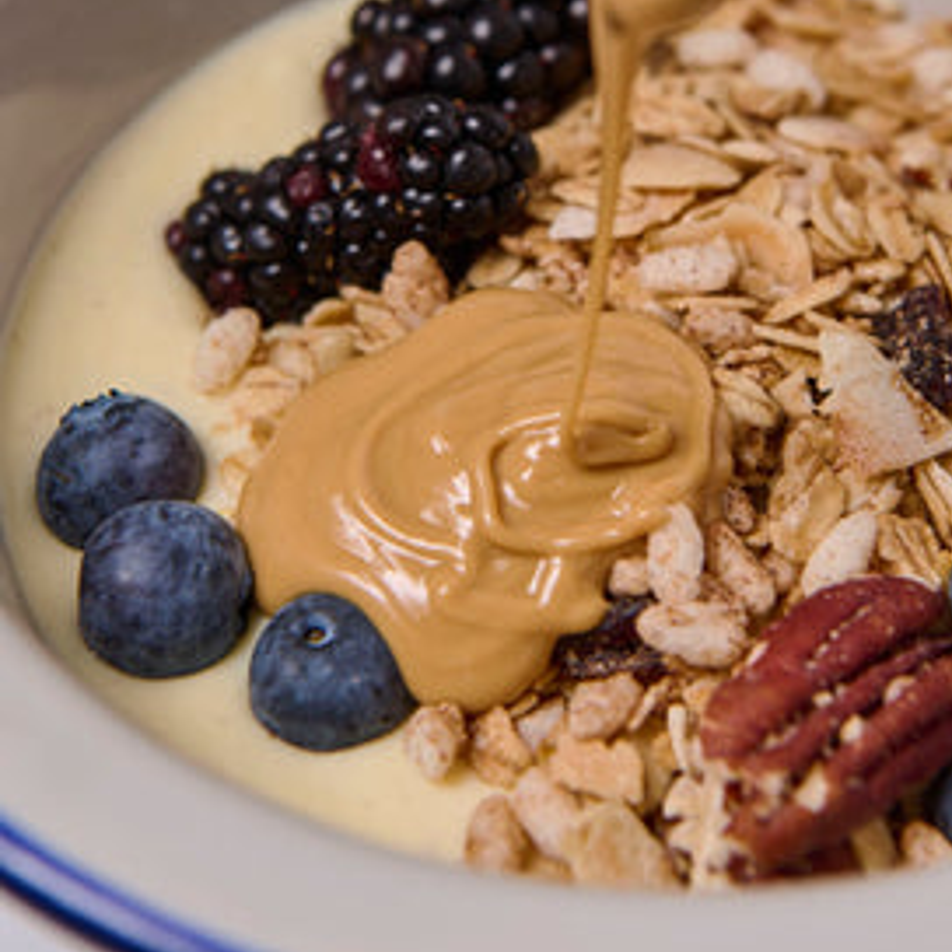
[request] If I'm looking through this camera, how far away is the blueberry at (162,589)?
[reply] 24.8 centimeters
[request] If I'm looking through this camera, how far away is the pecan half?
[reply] 23.5 centimeters
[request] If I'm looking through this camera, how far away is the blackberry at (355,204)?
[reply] 27.6 centimeters
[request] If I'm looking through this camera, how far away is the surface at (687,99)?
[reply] 29.1 centimeters
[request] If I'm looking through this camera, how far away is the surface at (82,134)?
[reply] 29.4 centimeters
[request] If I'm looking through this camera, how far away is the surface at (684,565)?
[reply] 25.0 centimeters
